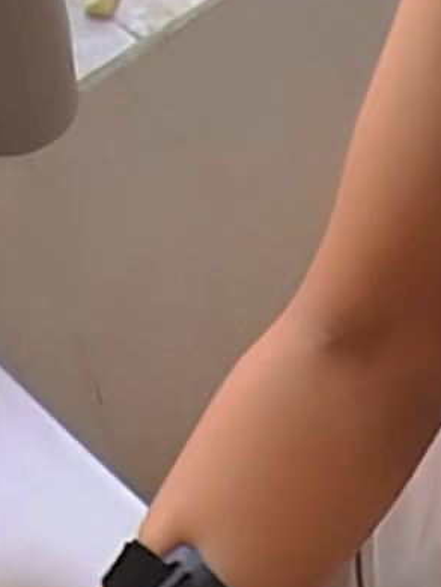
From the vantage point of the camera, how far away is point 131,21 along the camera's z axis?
75.3cm

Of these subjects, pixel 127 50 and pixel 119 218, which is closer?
pixel 127 50

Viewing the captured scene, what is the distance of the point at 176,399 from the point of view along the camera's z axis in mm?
1062

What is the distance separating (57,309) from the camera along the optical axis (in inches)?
36.57

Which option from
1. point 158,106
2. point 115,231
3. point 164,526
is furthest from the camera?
point 115,231

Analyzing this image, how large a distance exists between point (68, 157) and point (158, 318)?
0.27m

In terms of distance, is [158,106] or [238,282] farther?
[238,282]

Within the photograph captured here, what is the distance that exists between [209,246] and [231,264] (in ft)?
0.15

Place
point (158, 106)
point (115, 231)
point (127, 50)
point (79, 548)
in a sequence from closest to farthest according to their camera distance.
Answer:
point (79, 548)
point (127, 50)
point (158, 106)
point (115, 231)

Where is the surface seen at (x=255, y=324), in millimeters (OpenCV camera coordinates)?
(40, 35, 1113)

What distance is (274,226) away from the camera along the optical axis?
107.0 centimetres

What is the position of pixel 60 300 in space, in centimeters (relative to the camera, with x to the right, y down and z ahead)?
(-14.8, 0.6, 92.4)

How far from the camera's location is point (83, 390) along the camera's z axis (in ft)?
3.27

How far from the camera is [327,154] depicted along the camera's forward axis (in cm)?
106.8

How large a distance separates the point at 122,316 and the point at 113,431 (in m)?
0.13

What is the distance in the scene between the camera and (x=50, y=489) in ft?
2.04

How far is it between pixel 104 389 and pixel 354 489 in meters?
0.66

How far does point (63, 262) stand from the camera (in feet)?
2.94

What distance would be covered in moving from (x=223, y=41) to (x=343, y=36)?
0.605ft

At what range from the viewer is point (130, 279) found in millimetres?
966

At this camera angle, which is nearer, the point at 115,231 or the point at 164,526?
the point at 164,526

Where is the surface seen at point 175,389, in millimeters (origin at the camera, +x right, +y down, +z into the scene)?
(-48, 103, 1062)

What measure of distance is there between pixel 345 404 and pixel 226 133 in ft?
1.98
